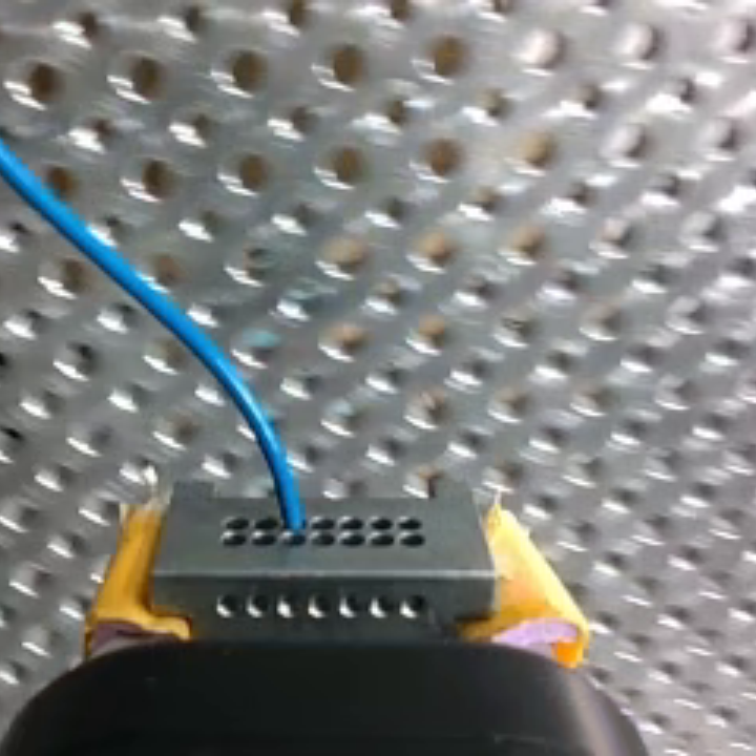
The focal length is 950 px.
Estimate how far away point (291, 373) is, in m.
0.221
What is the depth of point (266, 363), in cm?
21.9
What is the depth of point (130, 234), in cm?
20.3
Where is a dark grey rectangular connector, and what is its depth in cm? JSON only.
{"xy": [382, 574], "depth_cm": 11.9}
